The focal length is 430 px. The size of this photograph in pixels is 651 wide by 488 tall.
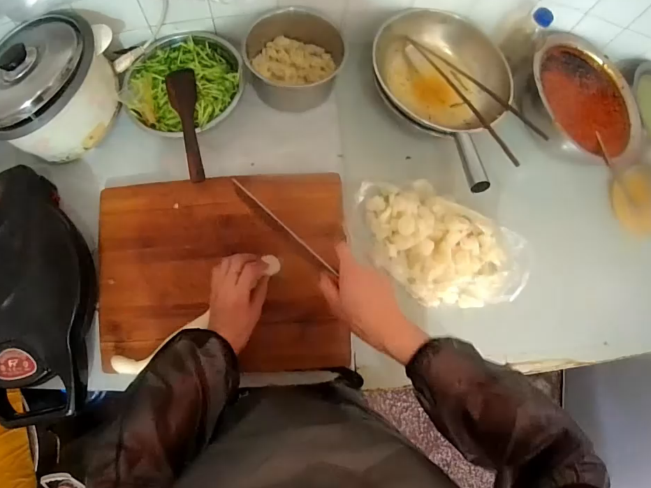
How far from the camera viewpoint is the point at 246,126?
0.677 m

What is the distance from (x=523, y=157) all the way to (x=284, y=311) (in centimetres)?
52.1

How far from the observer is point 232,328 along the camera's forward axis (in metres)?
0.537

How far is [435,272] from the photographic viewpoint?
0.635 meters

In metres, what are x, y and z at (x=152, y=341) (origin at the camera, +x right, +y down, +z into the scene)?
(-0.262, 0.144, 0.600)

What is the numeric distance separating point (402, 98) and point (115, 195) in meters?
0.494

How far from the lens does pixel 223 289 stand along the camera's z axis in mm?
546

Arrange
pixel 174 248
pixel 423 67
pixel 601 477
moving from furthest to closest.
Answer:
pixel 423 67
pixel 174 248
pixel 601 477

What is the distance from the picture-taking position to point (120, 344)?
0.590 metres

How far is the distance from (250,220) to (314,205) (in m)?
0.098

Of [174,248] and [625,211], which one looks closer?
[174,248]

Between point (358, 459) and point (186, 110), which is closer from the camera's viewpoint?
point (358, 459)

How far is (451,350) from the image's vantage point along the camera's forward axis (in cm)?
41.3

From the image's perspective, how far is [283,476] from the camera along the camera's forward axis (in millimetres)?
301

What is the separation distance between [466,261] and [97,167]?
2.065 ft

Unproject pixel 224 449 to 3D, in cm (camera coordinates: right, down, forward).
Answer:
(-8.9, 18.2, 34.3)

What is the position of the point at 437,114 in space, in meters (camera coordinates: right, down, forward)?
(0.188, -0.220, 0.683)

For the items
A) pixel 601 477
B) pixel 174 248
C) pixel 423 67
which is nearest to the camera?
pixel 601 477

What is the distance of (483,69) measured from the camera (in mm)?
654

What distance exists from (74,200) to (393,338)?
1.843ft

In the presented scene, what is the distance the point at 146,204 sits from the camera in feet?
2.061

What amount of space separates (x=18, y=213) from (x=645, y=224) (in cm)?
114.1
